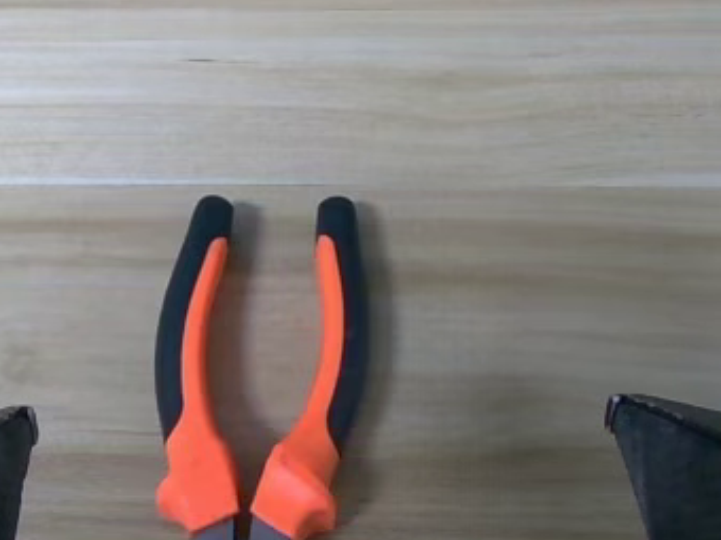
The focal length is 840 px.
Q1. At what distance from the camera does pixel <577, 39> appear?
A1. Estimated at 27 cm.

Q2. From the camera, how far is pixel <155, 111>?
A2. Approximately 25 cm.

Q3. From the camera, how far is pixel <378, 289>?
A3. About 22 cm.

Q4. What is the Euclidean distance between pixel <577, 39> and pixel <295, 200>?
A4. That's roughly 11 cm.

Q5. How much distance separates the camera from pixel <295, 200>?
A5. Roughly 23 cm.

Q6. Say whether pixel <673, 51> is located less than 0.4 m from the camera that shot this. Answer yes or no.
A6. yes

